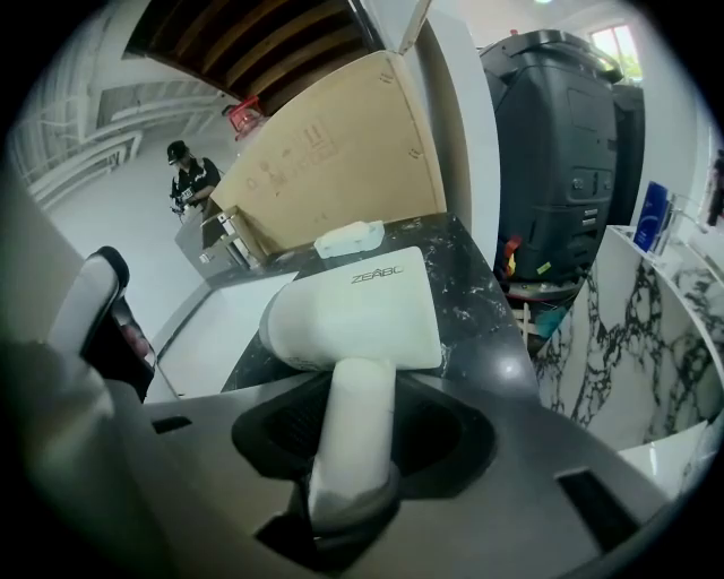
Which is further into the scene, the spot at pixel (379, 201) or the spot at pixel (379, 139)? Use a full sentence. Between the spot at pixel (379, 201) and the spot at pixel (379, 139), the object deeper in the scene is the spot at pixel (379, 201).
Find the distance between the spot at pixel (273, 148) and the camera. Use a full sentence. The spot at pixel (273, 148) has a depth from the camera of 0.244 meters.
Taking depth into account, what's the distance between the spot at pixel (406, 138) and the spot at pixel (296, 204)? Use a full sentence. distance from the spot at pixel (406, 138) to the spot at pixel (296, 204) is roughly 0.251 meters
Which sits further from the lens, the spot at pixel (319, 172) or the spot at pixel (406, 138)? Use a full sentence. Of the spot at pixel (406, 138) and the spot at pixel (319, 172), the more remote from the camera is the spot at pixel (319, 172).
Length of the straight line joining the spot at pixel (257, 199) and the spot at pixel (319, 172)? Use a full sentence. Measured point to point, the spot at pixel (257, 199) and the spot at pixel (319, 172) are 0.178 meters apart.
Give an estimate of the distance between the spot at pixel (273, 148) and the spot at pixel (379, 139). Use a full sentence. Going straight from the spot at pixel (273, 148) to the spot at pixel (379, 139) covers 0.196 meters.
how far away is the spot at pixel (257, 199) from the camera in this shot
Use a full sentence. The distance between the lens and the spot at pixel (257, 199) is 0.337 meters.
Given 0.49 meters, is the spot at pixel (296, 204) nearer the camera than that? yes
